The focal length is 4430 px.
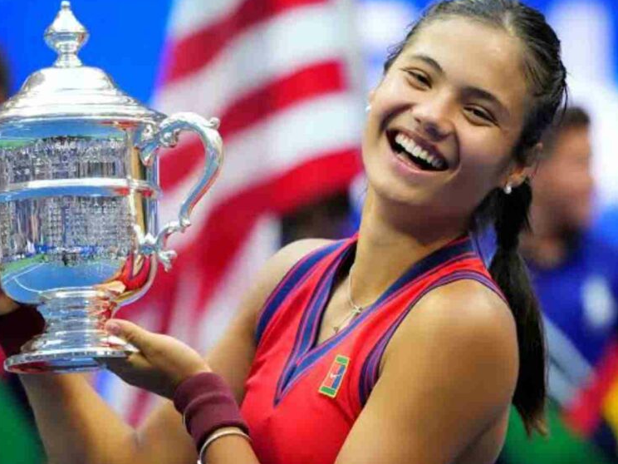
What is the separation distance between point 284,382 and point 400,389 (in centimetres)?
34

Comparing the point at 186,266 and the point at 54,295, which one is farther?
the point at 186,266

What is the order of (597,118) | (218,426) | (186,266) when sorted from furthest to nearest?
(597,118) > (186,266) > (218,426)

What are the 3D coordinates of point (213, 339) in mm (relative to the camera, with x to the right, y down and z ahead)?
(-232, 263, 10820)

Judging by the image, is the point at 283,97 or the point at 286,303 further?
the point at 283,97

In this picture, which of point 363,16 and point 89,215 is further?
point 363,16

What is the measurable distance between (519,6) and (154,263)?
2.11 feet

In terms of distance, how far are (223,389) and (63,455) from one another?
60cm

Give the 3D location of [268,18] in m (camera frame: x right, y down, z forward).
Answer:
(-0.10, -0.53, 11.04)

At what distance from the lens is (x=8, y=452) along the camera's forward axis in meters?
11.7

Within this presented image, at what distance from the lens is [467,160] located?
244 inches

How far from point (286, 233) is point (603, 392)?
1.66m

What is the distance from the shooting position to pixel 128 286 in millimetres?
6355

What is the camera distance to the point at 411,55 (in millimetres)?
6364

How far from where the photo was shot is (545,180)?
39.8 feet

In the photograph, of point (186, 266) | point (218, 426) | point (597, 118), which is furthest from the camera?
point (597, 118)

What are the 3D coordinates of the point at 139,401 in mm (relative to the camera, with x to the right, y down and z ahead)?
(-413, 413, 10803)

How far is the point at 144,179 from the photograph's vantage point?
20.8 ft

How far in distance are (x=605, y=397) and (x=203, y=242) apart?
1656mm

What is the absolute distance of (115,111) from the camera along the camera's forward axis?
245 inches

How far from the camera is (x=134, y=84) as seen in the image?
38.6ft

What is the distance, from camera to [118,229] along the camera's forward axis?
626cm

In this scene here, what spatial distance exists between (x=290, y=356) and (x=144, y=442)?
1.32 feet
